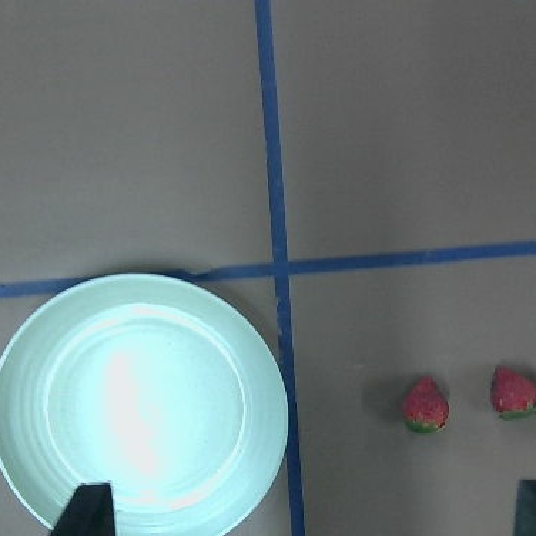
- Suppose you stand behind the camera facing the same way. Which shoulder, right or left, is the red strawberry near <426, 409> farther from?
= left
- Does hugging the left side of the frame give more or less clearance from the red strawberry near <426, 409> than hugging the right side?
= more
